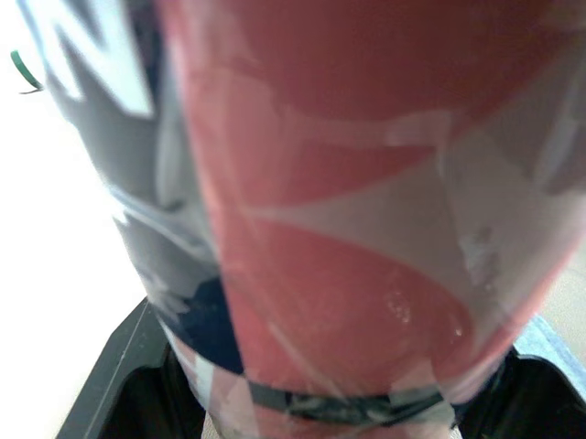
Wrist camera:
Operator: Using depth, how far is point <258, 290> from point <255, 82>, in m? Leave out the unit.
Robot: 0.028
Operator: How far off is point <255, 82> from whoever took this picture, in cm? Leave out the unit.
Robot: 3.9
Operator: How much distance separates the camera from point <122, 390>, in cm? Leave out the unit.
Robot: 5.7
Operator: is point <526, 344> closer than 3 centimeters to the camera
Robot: nope
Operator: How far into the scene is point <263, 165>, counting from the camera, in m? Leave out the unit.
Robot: 0.043
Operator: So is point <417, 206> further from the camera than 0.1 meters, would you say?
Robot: nope
